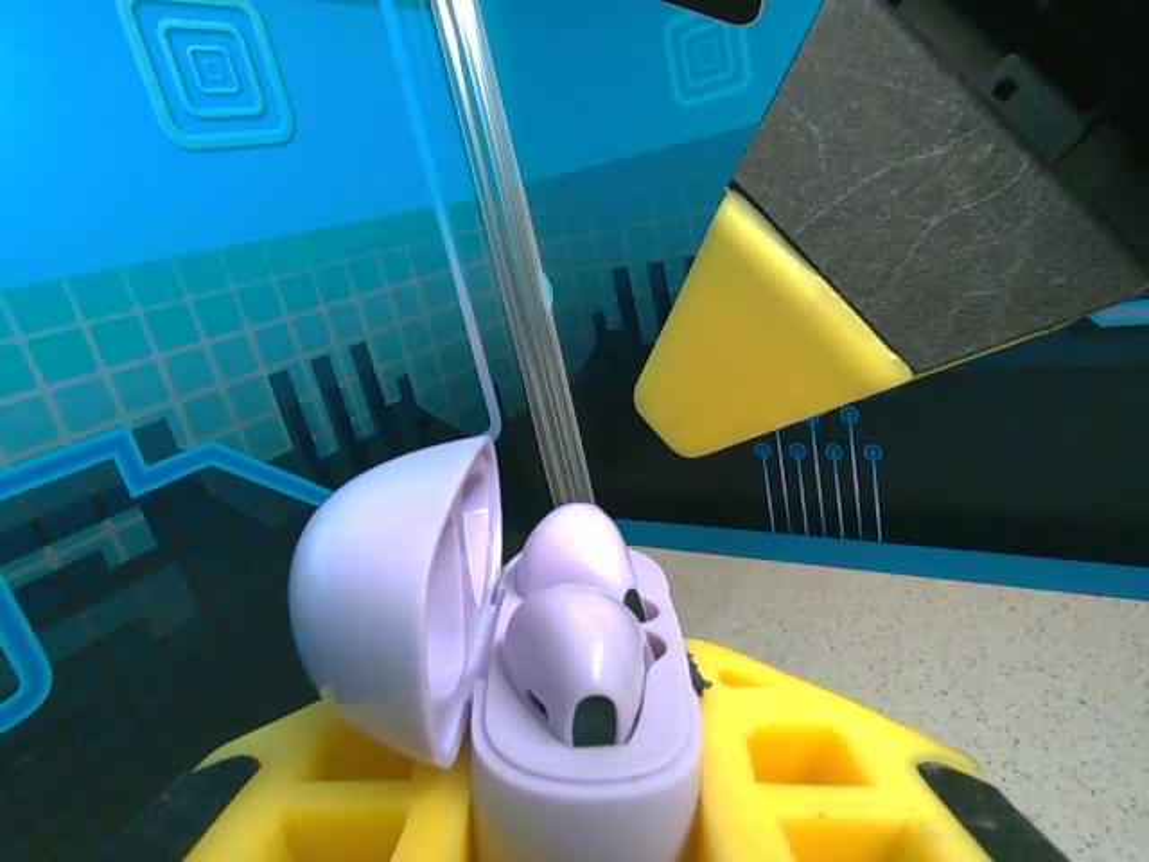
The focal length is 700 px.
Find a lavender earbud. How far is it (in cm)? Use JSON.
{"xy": [577, 650], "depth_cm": 5.7}
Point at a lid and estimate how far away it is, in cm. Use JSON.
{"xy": [397, 564], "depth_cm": 5.6}
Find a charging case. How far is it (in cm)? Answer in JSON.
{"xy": [404, 600], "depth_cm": 5.4}
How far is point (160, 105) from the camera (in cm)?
51.8
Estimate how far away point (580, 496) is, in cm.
87.7
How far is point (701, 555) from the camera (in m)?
0.735
